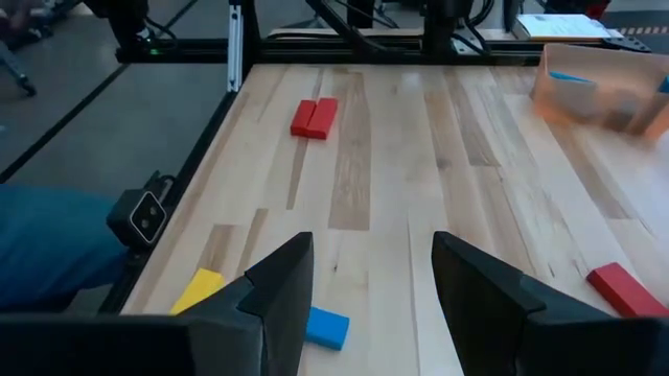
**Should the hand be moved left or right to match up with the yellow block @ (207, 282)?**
Left.

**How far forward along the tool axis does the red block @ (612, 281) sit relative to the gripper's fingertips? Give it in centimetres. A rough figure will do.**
17 centimetres.

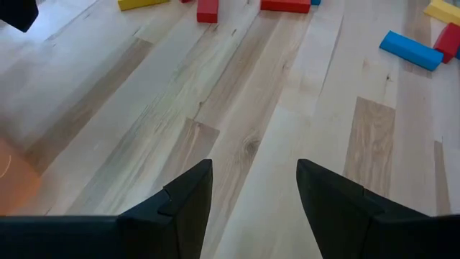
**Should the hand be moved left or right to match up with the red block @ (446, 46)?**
Right.

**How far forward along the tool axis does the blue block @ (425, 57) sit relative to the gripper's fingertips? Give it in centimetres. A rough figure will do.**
22 centimetres.

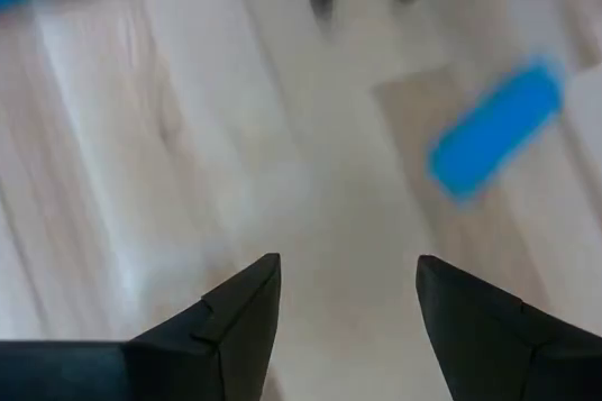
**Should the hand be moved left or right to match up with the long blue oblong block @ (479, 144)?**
Right.

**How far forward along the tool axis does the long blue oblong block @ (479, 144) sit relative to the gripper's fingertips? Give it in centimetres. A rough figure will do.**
8 centimetres.

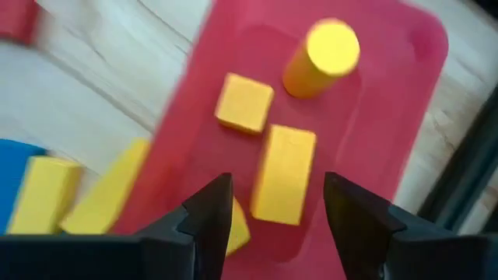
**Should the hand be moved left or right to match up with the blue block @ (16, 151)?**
Left.

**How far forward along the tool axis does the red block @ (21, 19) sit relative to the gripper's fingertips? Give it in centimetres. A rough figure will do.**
9 centimetres.

